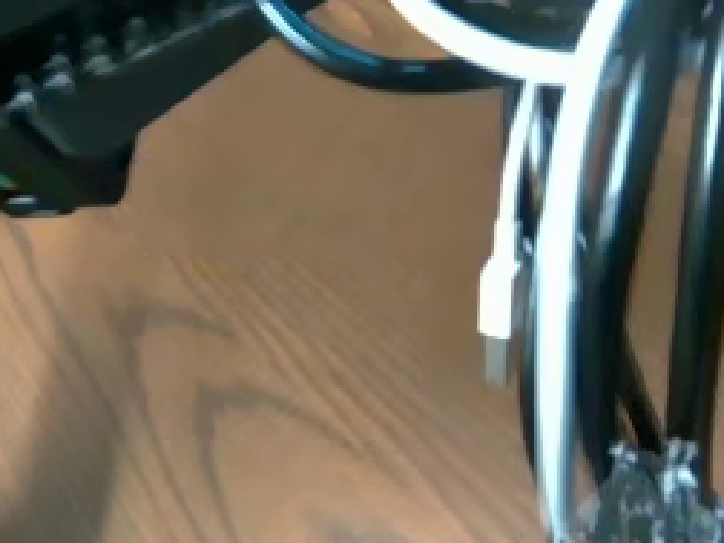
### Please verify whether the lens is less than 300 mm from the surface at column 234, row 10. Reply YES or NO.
YES

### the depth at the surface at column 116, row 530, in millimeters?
Looks like 474 mm.

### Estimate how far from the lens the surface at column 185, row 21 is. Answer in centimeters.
Depth: 12.2 cm.

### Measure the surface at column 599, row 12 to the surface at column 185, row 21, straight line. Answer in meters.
Straight line: 0.054 m.

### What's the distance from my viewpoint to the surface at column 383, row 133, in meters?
That's 0.502 m.

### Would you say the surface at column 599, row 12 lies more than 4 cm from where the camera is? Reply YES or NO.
YES

